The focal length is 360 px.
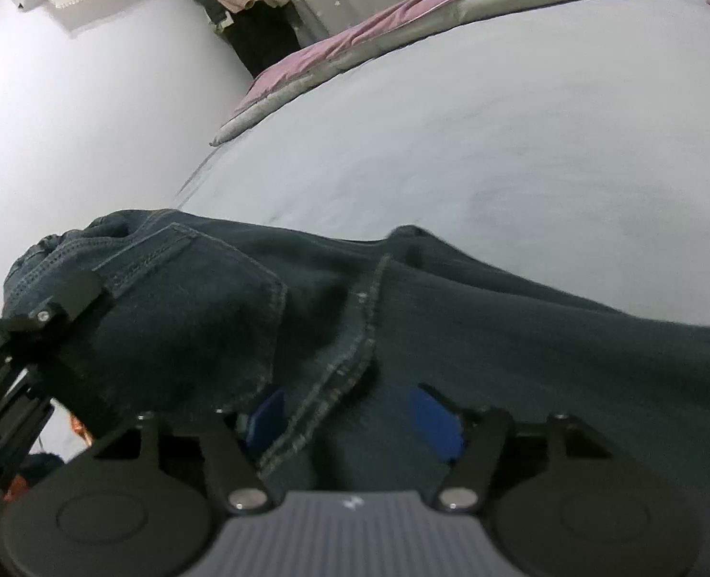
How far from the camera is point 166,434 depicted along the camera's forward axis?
0.239ft

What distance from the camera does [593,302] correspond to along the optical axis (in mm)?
150

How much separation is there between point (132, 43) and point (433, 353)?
2334 mm

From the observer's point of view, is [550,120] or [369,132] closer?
[550,120]

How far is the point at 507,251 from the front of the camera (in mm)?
211

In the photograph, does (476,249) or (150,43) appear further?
(150,43)

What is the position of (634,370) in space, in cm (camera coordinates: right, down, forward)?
(11.0, 3.0, 10.6)

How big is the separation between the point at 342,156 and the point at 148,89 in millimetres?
1814

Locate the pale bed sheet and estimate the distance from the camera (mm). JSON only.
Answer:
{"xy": [489, 147], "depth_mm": 290}

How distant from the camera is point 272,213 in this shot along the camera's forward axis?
1.500 feet

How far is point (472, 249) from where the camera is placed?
0.228 m

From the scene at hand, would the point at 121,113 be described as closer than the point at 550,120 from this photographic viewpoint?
No

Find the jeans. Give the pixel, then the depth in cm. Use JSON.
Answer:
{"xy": [489, 324], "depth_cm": 15.3}

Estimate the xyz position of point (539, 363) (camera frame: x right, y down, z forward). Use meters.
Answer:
(0.078, 0.030, 0.134)

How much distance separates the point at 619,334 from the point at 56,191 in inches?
73.03

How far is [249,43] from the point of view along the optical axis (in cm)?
187.1

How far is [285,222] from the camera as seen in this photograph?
415mm

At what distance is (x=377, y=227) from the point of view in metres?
0.304

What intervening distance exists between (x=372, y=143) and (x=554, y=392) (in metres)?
0.385
